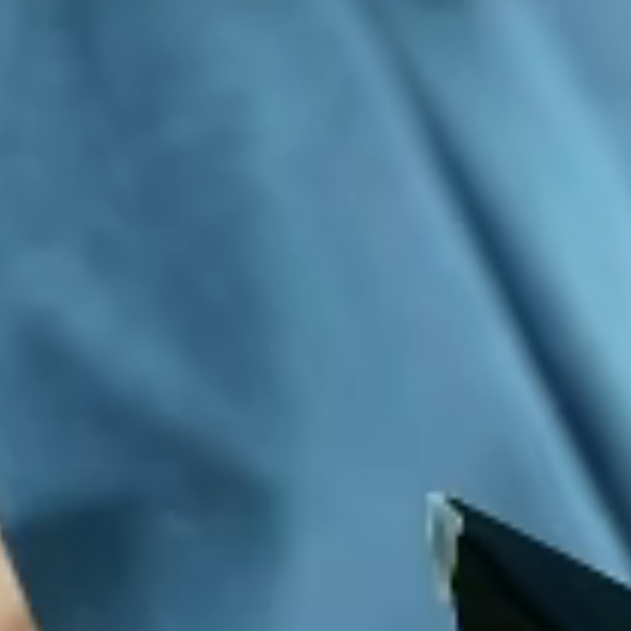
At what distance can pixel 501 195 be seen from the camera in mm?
262

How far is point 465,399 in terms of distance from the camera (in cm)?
26.5

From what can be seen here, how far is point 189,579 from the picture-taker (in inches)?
9.10

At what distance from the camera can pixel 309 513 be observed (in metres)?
0.244
